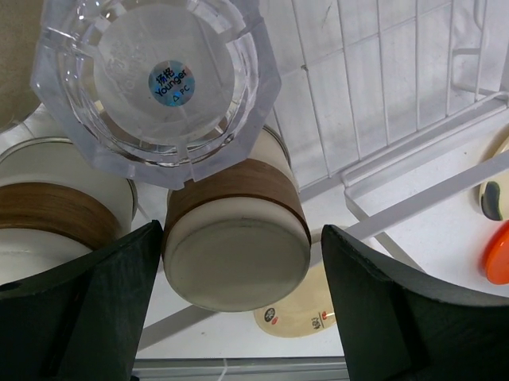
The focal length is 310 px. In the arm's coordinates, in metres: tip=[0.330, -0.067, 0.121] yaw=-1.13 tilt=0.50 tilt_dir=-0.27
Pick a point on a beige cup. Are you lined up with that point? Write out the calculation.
Beige cup: at (235, 255)
Spot straight below the gripper: (240, 229)
Offset right in the image ≈ -0.009 m
Offset up in the image ≈ 0.003 m
Image right, in the arm's axes = (cos(yaw), sin(yaw)) = (cos(-1.13), sin(-1.13)) = (0.427, -0.904)
Image up, in the arm's axes = (-sin(yaw), cos(yaw)) = (0.904, 0.427)
Move = offset right × image right + offset up × image up = -0.009 × (0.427, -0.904) + 0.003 × (0.904, 0.427) = (-0.001, 0.009) m
Target = tip + move = (0.330, -0.067) + (-0.001, 0.009) = (0.329, -0.058) m
Distance to move = √((-0.001)² + 0.009²) = 0.009 m
Lined up (within 0.02 m)? 0.009 < 0.02, so yes
